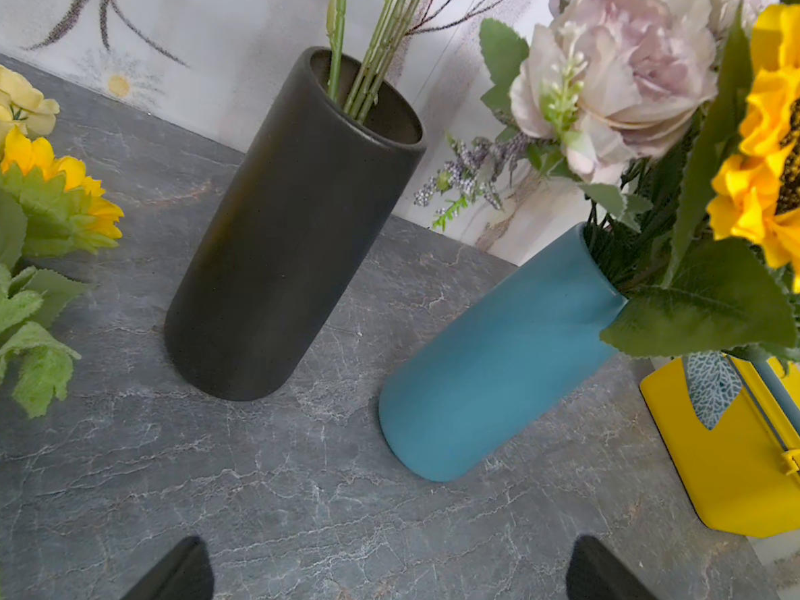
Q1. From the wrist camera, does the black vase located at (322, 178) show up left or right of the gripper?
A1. left

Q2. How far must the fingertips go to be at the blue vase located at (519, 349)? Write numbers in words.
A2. twenty-one centimetres

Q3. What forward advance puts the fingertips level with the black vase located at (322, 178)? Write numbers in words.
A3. fifteen centimetres

